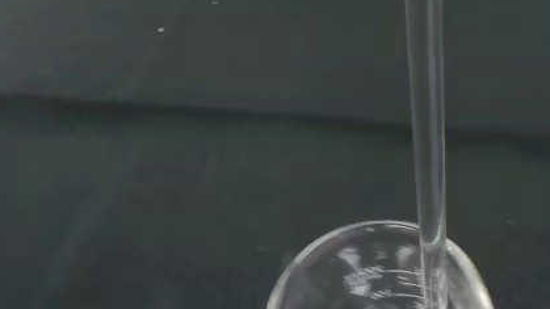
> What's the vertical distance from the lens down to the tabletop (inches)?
12.5 inches
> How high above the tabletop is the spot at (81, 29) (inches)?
0.0 inches
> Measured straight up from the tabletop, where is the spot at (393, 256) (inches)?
3.2 inches
